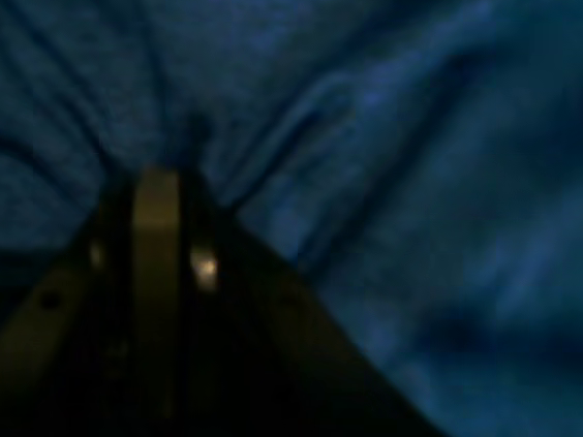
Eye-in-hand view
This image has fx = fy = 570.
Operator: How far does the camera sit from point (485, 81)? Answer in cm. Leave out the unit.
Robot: 12.2
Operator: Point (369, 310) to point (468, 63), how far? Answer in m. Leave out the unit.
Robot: 0.051
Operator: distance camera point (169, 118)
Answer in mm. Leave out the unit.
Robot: 109
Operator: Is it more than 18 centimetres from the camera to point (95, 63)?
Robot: No.
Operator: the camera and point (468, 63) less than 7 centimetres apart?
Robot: No.
